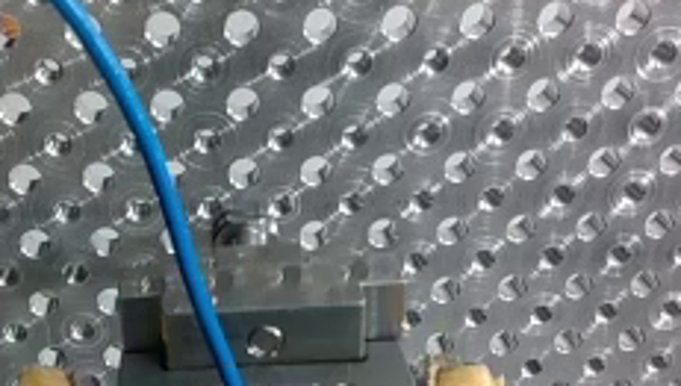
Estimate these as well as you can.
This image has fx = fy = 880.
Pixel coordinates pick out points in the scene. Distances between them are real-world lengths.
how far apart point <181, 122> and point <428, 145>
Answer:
Just about 2.8 inches.
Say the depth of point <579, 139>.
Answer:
Approximately 10.3 inches.
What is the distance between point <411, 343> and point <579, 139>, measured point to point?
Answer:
Around 3.2 inches, point to point.
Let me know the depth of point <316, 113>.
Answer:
The camera is 9.8 inches from point <316, 113>.
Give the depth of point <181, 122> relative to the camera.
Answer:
9.6 inches from the camera.
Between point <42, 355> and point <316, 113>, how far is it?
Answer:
Somewhere around 4.4 inches.
